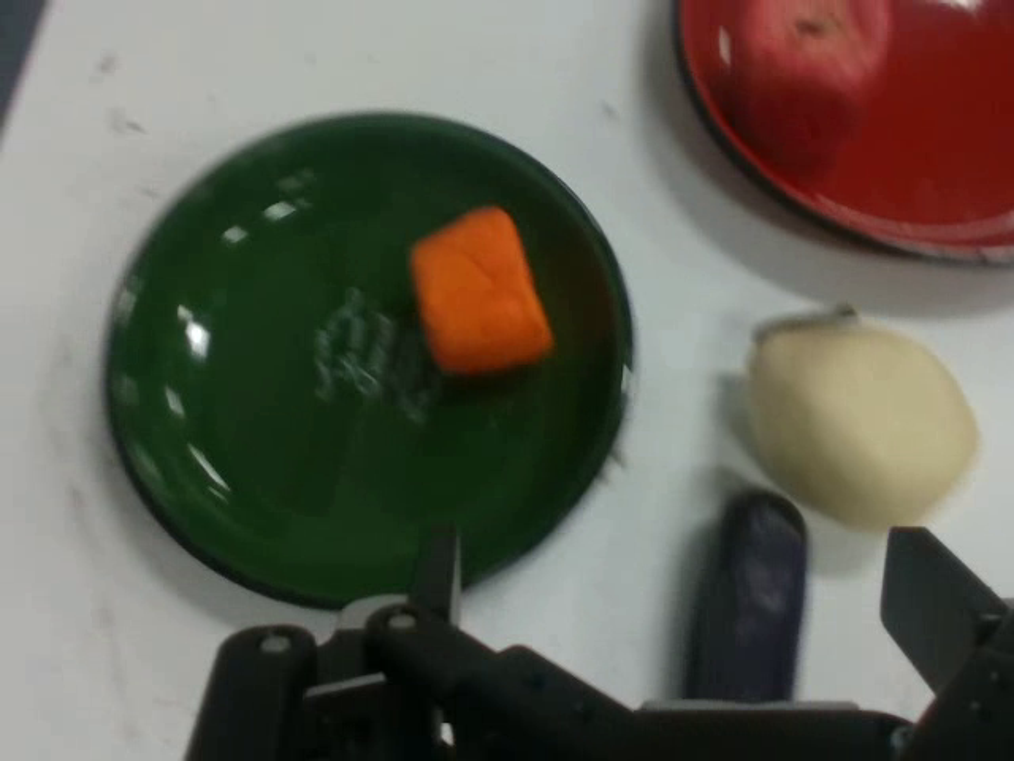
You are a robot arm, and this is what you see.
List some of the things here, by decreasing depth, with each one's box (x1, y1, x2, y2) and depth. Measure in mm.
1. red plate: [677, 0, 1014, 263]; 452 mm
2. green plate: [106, 114, 632, 607]; 425 mm
3. red apple: [730, 0, 892, 171]; 408 mm
4. orange block: [410, 208, 553, 374]; 382 mm
5. dark purple eggplant: [684, 490, 808, 702]; 353 mm
6. pale yellow fruit: [748, 314, 979, 530]; 350 mm

